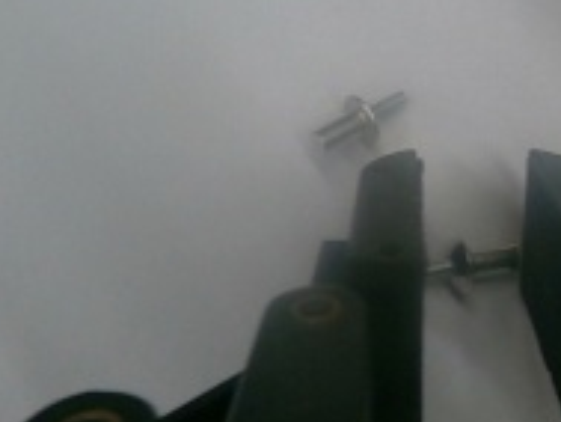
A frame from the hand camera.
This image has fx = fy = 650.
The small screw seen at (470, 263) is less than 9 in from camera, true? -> yes
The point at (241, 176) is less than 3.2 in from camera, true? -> no
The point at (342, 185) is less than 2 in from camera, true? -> no
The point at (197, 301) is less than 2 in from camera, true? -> no
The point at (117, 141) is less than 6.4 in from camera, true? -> yes
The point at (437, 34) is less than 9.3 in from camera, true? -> yes
